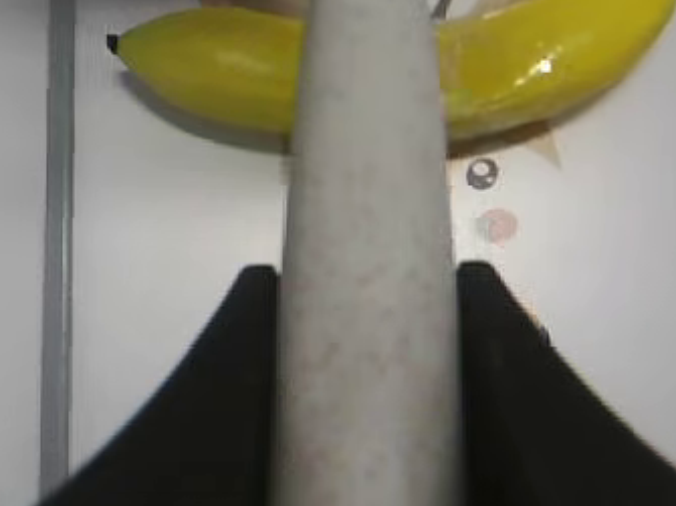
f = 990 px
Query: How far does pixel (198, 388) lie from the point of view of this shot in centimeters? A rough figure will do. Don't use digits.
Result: Nine centimetres
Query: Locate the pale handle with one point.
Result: (366, 208)
